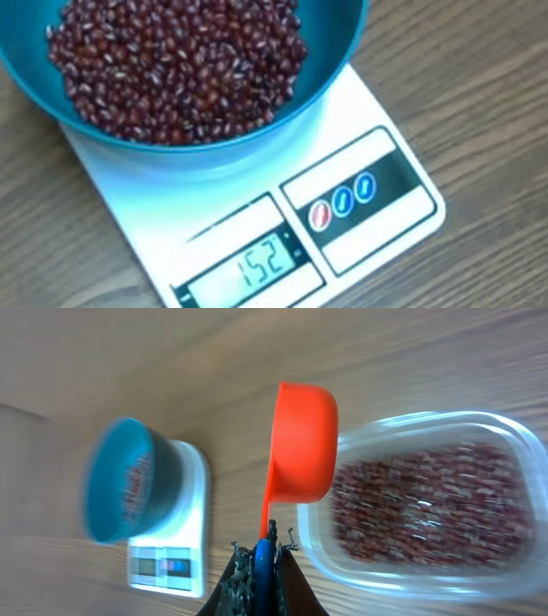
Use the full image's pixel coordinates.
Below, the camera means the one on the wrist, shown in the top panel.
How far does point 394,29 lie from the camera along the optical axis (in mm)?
405

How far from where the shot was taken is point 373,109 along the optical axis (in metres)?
0.36

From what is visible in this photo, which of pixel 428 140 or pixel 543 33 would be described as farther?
pixel 543 33

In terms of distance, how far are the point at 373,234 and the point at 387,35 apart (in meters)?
0.13

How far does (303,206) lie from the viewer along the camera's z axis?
0.34 metres

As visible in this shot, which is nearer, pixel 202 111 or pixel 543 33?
pixel 202 111

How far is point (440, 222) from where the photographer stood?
34.9 cm

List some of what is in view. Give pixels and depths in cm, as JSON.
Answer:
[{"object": "flat white scale", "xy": [283, 257], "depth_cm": 33.1}]

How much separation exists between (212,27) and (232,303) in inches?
5.41

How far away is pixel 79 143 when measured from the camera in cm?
33.6

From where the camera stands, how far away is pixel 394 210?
1.136 feet

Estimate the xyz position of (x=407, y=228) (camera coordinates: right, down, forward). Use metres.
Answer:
(0.069, 0.039, 0.345)

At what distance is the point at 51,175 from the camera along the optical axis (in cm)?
35.2

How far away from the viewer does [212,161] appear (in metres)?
0.31

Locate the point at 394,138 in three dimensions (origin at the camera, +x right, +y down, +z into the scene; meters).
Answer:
(0.064, -0.008, 0.357)

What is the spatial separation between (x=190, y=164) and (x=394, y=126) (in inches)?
4.72

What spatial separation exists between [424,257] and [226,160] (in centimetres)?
12.3
